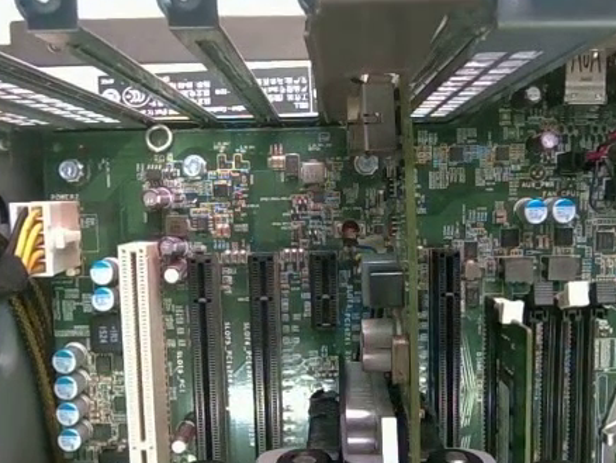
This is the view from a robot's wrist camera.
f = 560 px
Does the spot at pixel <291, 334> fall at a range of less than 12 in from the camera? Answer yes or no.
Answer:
yes
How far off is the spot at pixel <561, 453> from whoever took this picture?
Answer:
7.4 in
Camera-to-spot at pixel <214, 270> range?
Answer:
7.3 in
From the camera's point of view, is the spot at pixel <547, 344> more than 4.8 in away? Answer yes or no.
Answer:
yes
